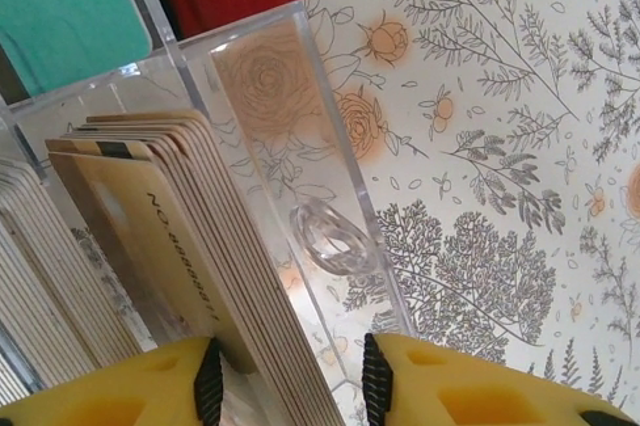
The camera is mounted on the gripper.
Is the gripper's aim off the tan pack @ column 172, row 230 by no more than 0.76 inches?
No.
